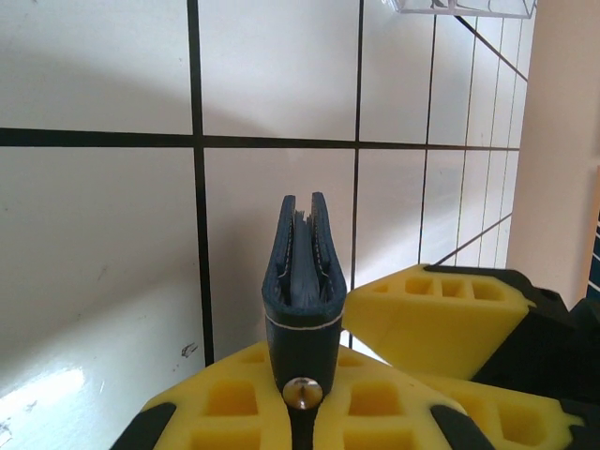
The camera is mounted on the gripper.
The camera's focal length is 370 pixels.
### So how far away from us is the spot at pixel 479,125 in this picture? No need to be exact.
15 inches.

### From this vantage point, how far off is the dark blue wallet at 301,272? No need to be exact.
3 inches.

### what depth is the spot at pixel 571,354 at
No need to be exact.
5 inches.

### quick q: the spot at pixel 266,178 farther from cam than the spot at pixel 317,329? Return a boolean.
True

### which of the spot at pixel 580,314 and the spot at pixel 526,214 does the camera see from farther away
The spot at pixel 526,214.

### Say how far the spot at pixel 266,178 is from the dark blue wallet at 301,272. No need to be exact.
3 inches.

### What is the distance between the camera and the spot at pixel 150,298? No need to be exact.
4 inches.

